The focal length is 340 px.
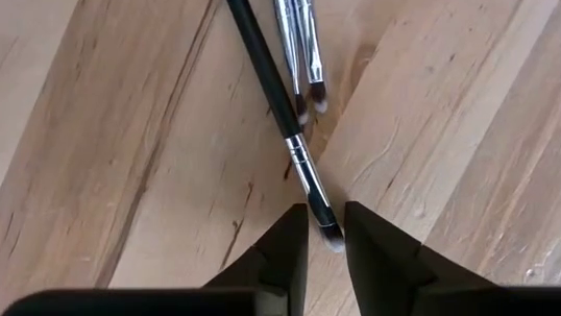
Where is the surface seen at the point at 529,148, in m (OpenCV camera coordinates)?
(0.078, -0.003, 0.101)

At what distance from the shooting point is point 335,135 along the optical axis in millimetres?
102

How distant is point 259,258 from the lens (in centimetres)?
6.8

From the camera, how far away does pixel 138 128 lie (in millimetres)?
104

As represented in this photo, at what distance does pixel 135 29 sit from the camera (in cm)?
10.0

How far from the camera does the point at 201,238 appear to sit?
108 millimetres

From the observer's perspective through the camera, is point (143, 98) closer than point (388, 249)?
No

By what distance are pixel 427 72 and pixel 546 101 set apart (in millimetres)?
39

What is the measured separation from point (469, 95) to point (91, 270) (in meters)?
0.131

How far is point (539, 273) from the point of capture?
0.107m

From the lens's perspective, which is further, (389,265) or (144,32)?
(144,32)

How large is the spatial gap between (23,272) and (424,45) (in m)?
0.144

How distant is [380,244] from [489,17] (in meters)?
0.076

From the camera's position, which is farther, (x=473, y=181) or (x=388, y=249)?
(x=473, y=181)

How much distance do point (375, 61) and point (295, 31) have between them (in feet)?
0.083

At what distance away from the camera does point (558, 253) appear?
0.348ft

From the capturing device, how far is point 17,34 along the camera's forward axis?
101 millimetres

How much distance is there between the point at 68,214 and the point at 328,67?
9.3 centimetres

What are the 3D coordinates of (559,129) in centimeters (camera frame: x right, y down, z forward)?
(8.7, -0.9, 10.0)

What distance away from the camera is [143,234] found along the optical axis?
10.9cm

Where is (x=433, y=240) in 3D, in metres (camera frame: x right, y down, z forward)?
(0.050, 0.027, 0.107)
